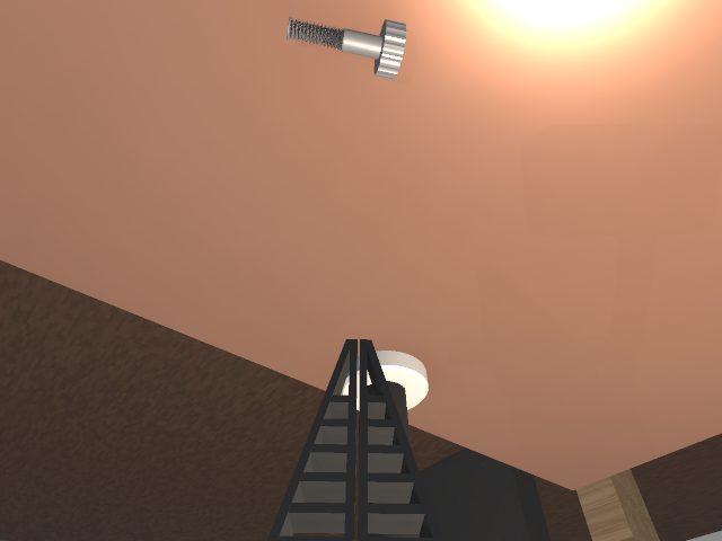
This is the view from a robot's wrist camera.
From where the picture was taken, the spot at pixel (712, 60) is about 11.6 inches away.
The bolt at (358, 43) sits 10.4 inches from the camera.
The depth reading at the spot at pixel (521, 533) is 86.8 inches.
